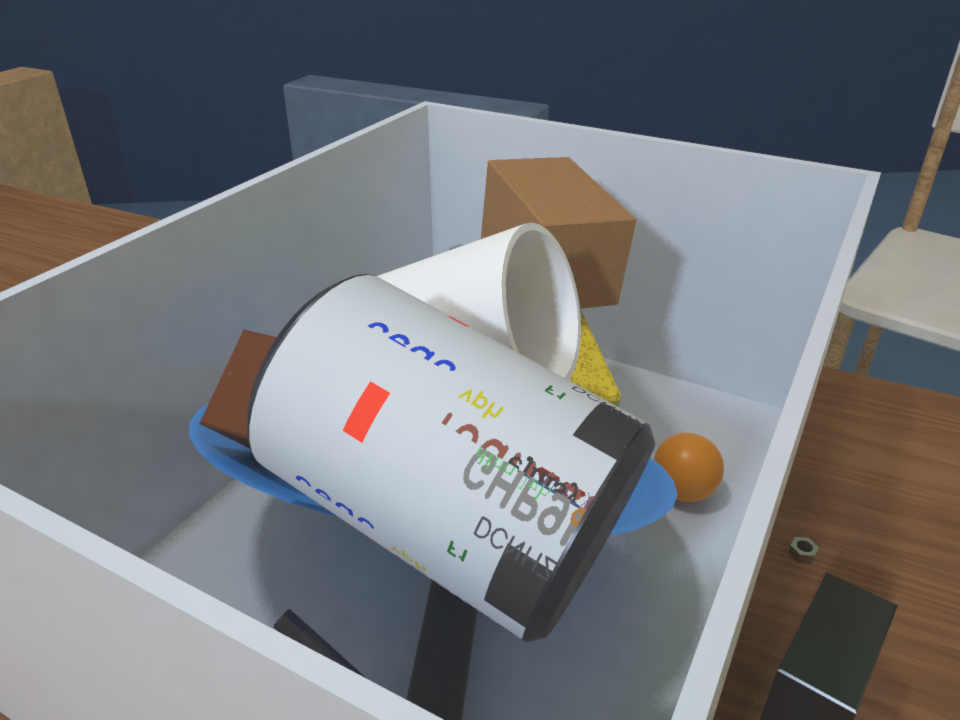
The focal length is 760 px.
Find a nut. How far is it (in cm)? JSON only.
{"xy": [805, 546], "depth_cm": 41.8}
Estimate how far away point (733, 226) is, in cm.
47.6
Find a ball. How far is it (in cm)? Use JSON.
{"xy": [691, 465], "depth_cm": 42.3}
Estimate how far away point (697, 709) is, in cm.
16.0
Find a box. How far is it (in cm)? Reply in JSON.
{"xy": [567, 216], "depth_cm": 37.5}
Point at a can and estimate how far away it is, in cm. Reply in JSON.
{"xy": [446, 448], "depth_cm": 20.7}
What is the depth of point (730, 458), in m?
0.478
